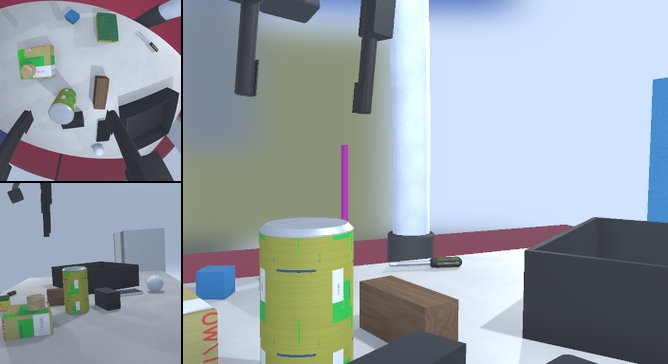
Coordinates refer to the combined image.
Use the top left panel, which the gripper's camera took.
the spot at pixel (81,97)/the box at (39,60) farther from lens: The spot at pixel (81,97)
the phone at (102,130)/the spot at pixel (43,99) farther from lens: The phone at (102,130)
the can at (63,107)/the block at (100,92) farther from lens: The block
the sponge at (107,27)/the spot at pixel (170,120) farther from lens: The spot at pixel (170,120)
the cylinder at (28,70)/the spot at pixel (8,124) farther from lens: The spot at pixel (8,124)
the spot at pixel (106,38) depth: 24.2 centimetres
